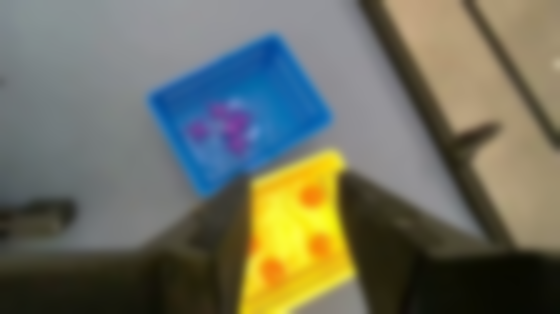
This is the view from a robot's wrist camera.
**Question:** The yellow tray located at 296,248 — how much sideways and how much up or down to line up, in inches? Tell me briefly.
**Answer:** You'd go 1.0 inches right and 6.8 inches down.

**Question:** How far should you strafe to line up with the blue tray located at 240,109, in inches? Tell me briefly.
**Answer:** About 1.4 inches left, I think.

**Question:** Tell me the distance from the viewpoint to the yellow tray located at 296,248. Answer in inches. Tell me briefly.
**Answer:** It's 13.1 inches away.

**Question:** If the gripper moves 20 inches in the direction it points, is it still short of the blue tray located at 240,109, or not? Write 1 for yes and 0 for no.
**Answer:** 0

